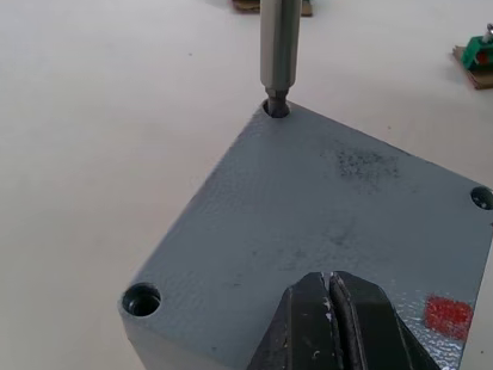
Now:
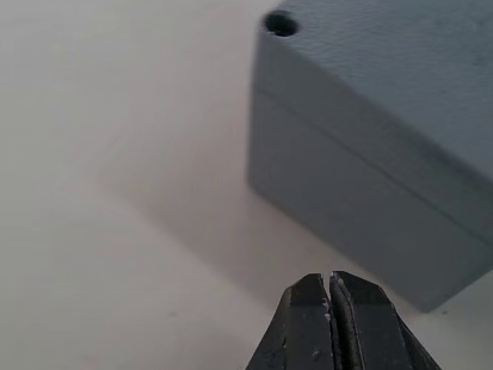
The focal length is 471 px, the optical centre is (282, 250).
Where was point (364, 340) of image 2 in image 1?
on the gripper
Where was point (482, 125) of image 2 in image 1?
out of view
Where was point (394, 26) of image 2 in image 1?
[254, 272]
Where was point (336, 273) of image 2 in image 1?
on the gripper
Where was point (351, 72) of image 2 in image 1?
[216, 344]
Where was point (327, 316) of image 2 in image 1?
on the gripper
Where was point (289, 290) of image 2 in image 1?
on the gripper
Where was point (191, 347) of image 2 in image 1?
out of view
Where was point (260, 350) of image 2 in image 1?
on the gripper
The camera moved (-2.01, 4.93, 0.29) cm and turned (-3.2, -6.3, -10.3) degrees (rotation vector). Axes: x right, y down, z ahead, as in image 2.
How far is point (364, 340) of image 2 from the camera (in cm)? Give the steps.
Same point in image 1: it moves with the camera, so can't triangulate
Depth ≈ 6.9 cm
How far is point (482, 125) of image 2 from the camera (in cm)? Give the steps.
Same point in image 1: out of view, so can't triangulate
Depth ≈ 9.5 cm
